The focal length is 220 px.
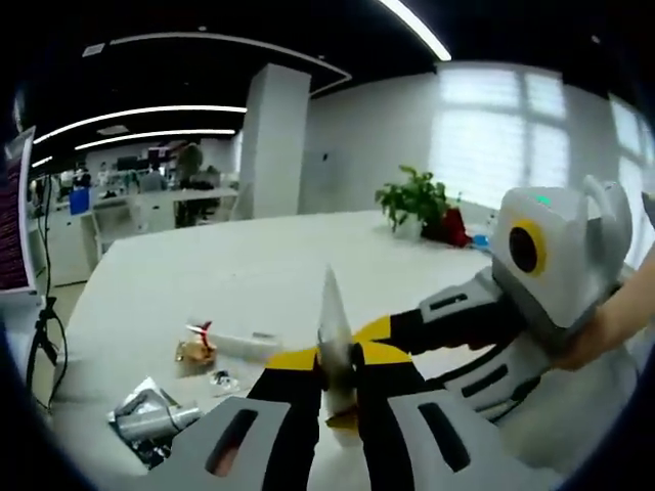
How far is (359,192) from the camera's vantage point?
10.271 ft

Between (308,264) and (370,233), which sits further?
(370,233)

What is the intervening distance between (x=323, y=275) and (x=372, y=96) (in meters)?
3.133

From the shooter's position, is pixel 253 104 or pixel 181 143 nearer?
pixel 253 104

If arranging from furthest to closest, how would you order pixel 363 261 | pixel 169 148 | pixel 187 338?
pixel 169 148
pixel 363 261
pixel 187 338

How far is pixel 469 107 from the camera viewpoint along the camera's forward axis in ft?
5.717

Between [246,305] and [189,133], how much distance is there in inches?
235.37

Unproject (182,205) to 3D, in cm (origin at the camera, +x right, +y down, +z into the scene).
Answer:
(-234.5, -61.6, 280.5)

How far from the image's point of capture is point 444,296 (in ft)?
0.441

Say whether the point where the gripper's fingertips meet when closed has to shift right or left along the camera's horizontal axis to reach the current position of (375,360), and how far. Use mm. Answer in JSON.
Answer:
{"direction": "right", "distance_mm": 21}

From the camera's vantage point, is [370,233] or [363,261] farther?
[370,233]

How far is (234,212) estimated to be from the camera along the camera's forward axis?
169.4 cm

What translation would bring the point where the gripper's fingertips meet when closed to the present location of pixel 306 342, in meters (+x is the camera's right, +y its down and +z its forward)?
(-0.040, 0.115, 0.217)

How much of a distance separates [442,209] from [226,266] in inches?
36.92

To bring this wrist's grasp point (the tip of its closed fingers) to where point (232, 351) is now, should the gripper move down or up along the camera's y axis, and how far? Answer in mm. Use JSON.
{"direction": "down", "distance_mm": 114}

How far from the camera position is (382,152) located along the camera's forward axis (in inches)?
107.84

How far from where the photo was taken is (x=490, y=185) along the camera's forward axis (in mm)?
1801

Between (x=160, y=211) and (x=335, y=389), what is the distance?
236.8 cm

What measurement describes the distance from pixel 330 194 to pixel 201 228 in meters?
2.833

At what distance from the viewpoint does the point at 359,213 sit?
1537mm

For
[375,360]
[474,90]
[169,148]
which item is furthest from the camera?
[169,148]

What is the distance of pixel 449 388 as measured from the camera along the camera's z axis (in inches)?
3.10

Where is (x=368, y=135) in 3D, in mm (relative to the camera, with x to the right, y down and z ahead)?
(533, -1564, 2830)

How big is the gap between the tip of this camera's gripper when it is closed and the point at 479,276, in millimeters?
111

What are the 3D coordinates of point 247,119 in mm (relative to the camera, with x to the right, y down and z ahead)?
(-1253, -1851, 2665)

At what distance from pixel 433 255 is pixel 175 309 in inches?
34.69

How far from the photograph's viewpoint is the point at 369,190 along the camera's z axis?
2989 millimetres
